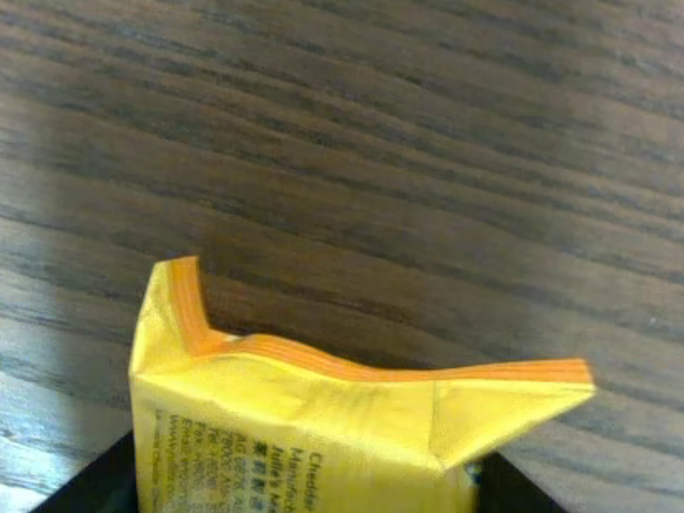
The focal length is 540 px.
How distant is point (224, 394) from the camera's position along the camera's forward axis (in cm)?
7.0

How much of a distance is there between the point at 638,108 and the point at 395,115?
0.04m

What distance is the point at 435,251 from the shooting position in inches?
3.70

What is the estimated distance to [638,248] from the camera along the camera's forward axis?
9.9 cm

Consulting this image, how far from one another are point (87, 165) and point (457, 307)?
0.219ft

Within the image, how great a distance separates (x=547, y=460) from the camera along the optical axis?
0.350 ft

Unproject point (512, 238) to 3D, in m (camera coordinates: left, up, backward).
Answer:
(-0.029, 0.003, -0.095)

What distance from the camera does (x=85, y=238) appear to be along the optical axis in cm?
8.6

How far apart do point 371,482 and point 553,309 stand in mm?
50

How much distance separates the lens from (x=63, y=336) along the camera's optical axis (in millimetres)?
89

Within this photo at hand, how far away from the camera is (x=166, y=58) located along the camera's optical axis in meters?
0.08

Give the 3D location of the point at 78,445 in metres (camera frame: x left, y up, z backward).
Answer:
(0.048, -0.034, -0.094)

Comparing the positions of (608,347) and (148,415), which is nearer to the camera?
(148,415)

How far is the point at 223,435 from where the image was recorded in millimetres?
69

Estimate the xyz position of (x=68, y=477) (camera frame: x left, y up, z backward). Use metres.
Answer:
(0.050, -0.041, -0.095)

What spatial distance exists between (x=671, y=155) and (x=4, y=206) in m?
0.11

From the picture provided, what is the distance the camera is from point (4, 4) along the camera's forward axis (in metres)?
0.08

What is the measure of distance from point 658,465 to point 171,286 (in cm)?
10.0

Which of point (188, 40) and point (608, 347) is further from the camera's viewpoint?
point (608, 347)
